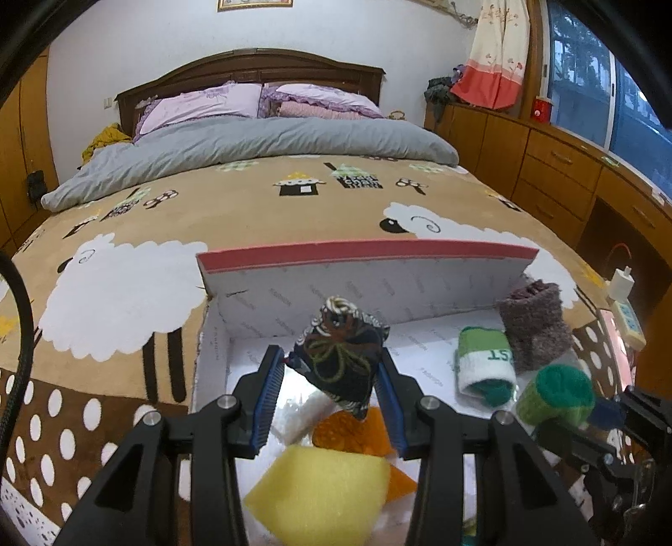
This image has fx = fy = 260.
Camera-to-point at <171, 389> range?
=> roughly 16.3 centimetres
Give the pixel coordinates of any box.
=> <369, 252>
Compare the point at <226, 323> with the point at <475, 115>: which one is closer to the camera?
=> the point at <226, 323>
